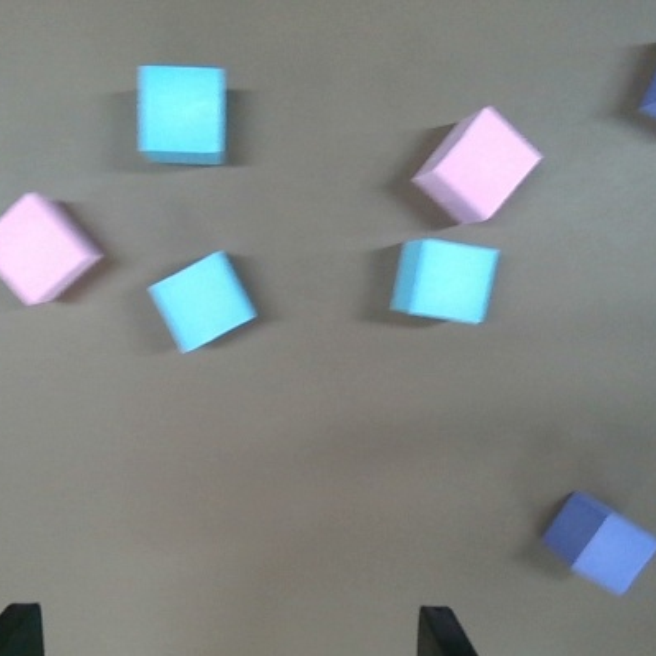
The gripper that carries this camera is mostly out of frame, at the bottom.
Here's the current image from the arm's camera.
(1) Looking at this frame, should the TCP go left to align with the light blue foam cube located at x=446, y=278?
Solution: no
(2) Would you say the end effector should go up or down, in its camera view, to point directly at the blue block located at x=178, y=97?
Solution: up
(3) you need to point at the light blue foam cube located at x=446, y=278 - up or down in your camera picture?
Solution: up
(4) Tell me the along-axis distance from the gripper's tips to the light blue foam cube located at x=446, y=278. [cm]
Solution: around 36.2 centimeters
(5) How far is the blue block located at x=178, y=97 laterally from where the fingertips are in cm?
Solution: 5.9 centimeters to the left
